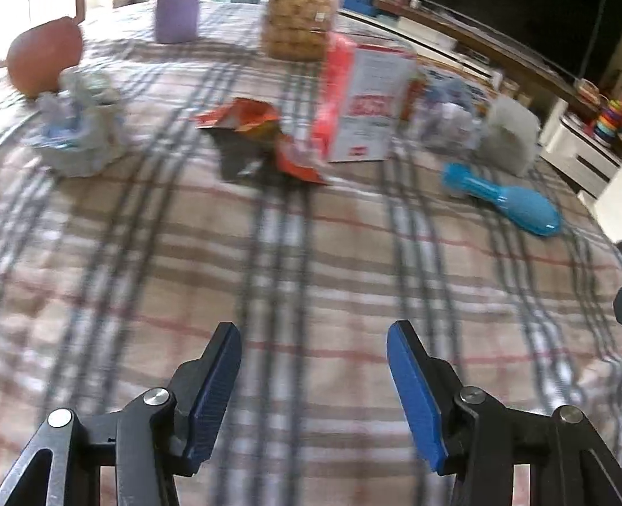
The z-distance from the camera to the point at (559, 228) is 22.0 centimeters.
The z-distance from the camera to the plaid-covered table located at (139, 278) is 15.0 centimeters.
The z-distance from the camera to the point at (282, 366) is 14.2 centimeters.
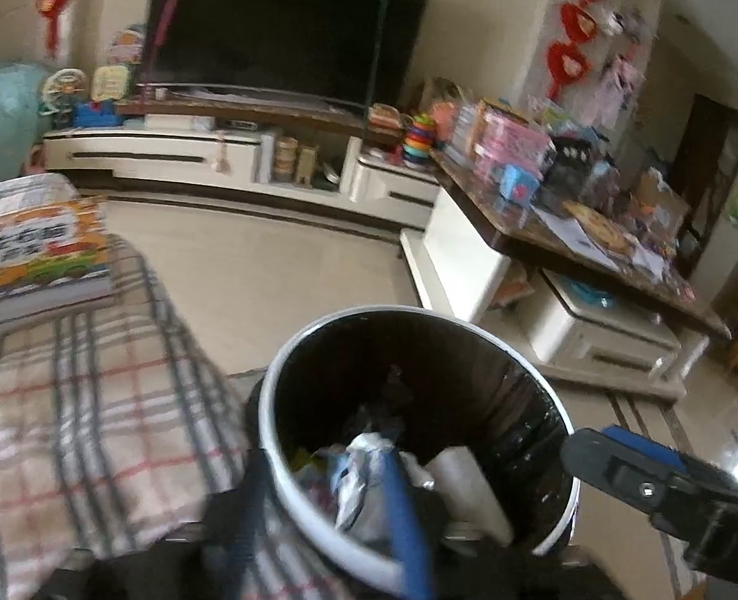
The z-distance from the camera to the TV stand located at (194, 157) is 144.5 centimeters.
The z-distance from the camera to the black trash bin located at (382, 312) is 28.1 centimeters.
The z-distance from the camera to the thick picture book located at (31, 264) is 22.5 centimeters.
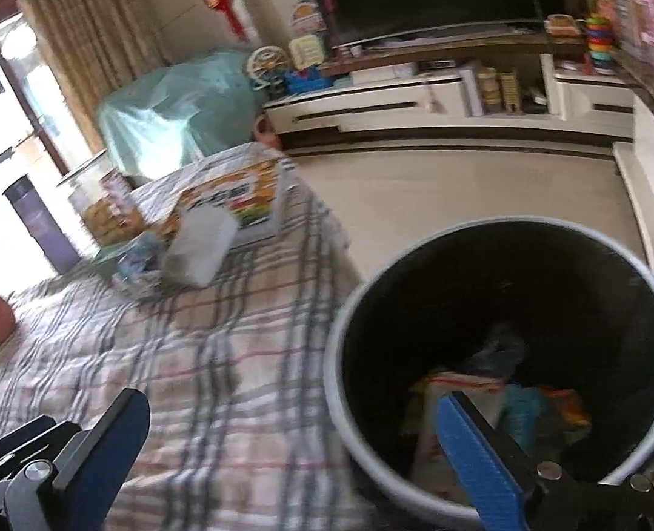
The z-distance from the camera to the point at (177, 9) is 212.0 centimeters.
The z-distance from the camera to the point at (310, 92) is 181.8 centimeters.
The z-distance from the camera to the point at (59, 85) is 181.3 centimeters.
